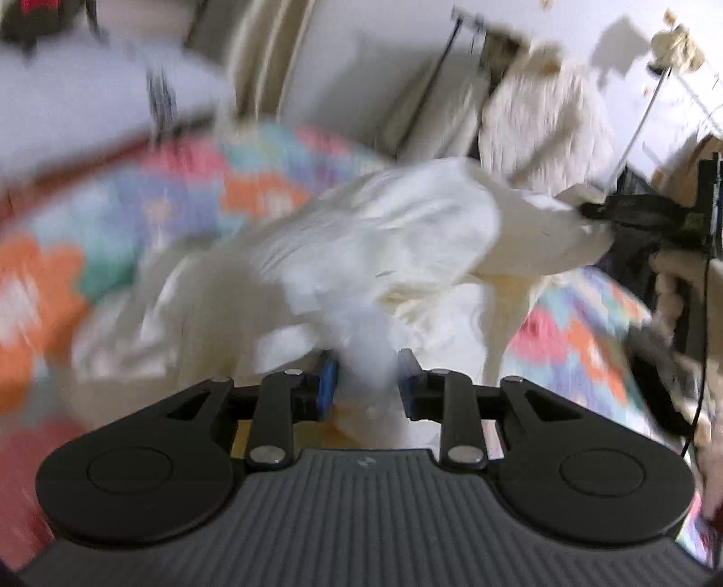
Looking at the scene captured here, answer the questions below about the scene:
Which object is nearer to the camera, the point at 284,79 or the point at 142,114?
the point at 142,114

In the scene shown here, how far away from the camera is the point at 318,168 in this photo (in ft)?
1.97

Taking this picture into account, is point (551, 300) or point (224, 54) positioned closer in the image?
point (551, 300)

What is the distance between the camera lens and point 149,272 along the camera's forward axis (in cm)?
26.2

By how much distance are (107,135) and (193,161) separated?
17.7 cm

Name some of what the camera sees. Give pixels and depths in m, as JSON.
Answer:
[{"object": "floral quilt", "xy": [181, 202], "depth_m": 0.363}]

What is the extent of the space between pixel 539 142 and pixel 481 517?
3.645 feet

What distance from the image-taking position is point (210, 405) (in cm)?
7.8

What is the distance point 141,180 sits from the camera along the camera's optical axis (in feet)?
1.17

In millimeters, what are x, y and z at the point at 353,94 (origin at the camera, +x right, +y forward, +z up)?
(-43, 1244, 782)

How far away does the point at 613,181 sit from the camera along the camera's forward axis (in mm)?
1014

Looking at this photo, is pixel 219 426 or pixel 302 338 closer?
pixel 219 426

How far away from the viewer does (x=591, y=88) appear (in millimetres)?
772

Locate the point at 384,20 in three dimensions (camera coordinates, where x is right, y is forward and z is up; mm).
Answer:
(82, 1051, 1053)

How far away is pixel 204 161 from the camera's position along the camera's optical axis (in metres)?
0.46

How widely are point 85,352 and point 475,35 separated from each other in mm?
1249

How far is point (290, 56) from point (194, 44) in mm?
319

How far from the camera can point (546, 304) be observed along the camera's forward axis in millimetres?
508
